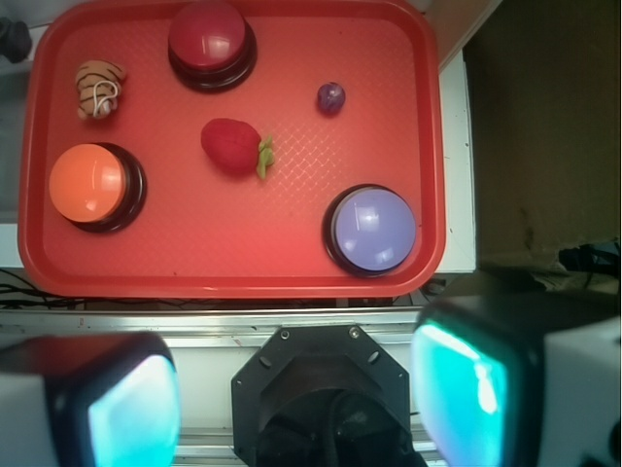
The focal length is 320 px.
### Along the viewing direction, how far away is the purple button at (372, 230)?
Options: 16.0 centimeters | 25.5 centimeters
25.5 centimeters

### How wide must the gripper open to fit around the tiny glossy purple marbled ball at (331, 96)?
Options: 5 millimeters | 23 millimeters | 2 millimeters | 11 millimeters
23 millimeters

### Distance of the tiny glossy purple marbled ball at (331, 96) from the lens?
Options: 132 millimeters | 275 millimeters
275 millimeters

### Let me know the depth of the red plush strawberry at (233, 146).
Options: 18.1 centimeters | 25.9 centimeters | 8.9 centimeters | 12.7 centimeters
25.9 centimeters

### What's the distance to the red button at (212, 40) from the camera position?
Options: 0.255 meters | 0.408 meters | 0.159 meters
0.255 meters

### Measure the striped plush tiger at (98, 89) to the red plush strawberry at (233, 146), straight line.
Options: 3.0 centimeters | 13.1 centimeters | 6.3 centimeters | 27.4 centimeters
13.1 centimeters

